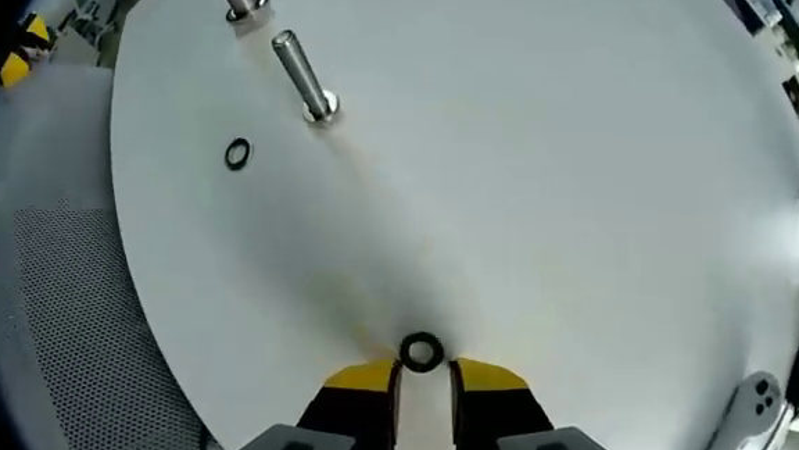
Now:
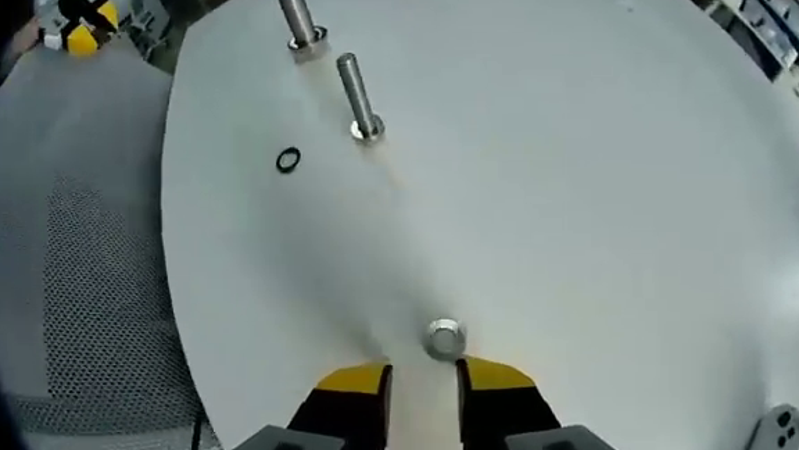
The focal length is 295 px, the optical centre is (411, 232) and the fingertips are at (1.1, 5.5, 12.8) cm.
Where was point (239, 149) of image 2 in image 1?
[186, 146]
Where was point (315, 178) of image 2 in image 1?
[269, 172]
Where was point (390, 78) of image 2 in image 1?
[341, 47]
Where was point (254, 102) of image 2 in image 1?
[196, 88]
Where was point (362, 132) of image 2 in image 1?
[314, 114]
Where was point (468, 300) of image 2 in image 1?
[452, 298]
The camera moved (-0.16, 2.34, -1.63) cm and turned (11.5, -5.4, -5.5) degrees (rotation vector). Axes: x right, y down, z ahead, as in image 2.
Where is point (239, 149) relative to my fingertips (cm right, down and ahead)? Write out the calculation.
Same point in image 1: (186, 146)
Lens distortion: too large to triangulate
Depth by eye ≈ 18.6 cm
Right of the camera ≈ -12.8 cm
Down from the camera ≈ -6.2 cm
Offset = (right, down, depth) − fingertips = (-12.8, -6.2, 18.6) − (1.1, 5.5, 12.8) = (-13.9, -11.7, 5.8) cm
Between the fingers? no
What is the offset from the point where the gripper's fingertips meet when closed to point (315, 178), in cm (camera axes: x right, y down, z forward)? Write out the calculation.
Same point in image 1: (269, 172)
Lens distortion: too large to triangulate
Depth by eye ≈ 16.7 cm
Right of the camera ≈ -5.7 cm
Down from the camera ≈ -3.2 cm
Offset = (right, down, depth) − fingertips = (-5.7, -3.2, 16.7) − (1.1, 5.5, 12.8) = (-6.8, -8.7, 3.9) cm
Between the fingers? no
